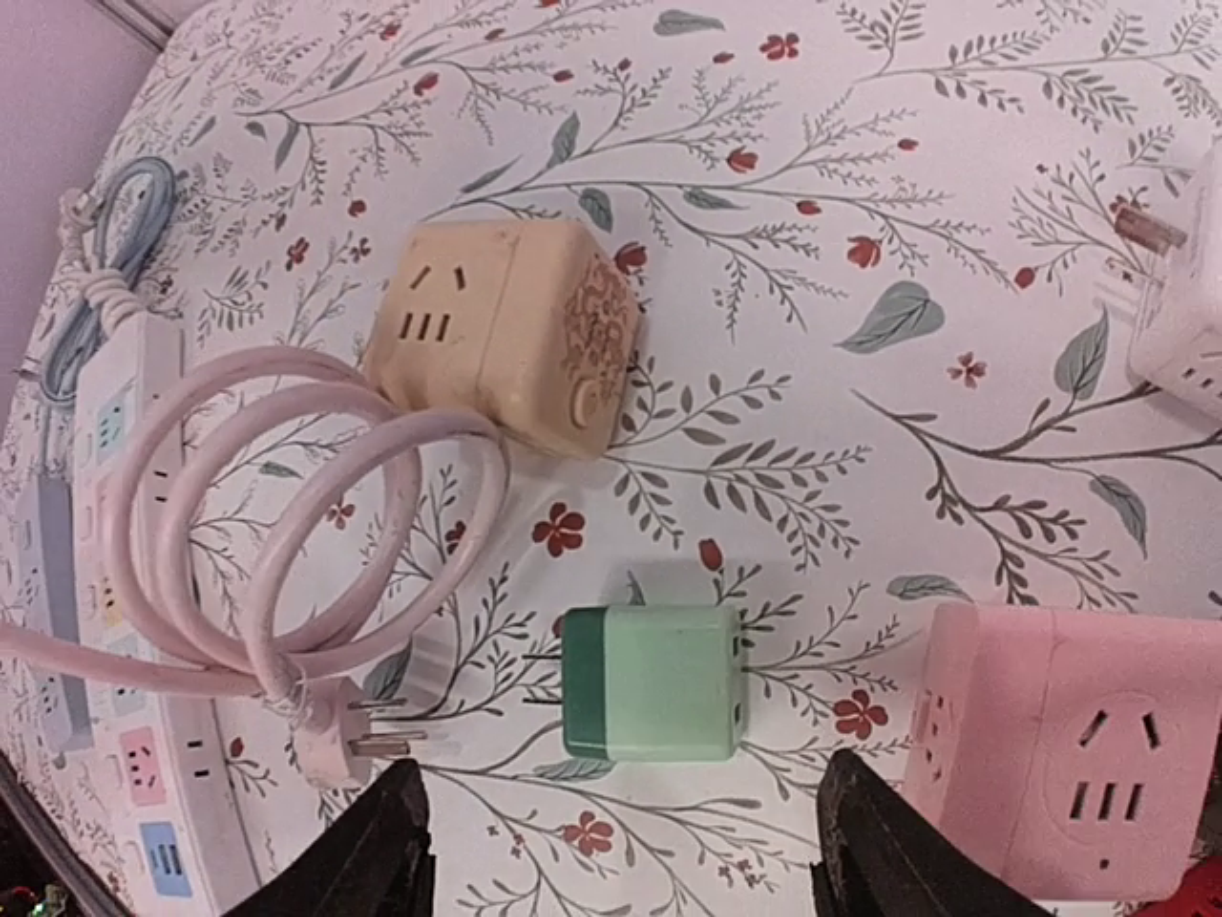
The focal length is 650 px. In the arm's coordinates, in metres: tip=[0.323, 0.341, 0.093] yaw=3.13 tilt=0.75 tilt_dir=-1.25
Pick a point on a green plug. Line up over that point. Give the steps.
Green plug: pixel (650, 682)
Where the gripper would land: (694, 731)
Error right in the image ≈ -0.010 m
Error up in the image ≈ 0.013 m
Image right, in the arm's axes = (cos(yaw), sin(yaw)) = (cos(3.13), sin(3.13)) = (-1.000, 0.012)
Image up, in the arm's axes = (-sin(yaw), cos(yaw)) = (-0.012, -1.000)
Move = error right × image right + error up × image up = -0.010 × (-1.000, 0.012) + 0.013 × (-0.012, -1.000) = (0.010, -0.013) m
New position = tip + move = (0.323, 0.341) + (0.010, -0.013) = (0.333, 0.328) m
Distance to move = √(0.010² + (-0.013)²) = 0.016 m
Lined up before the move (within 0.02 m)? 0.016 < 0.02, so yes
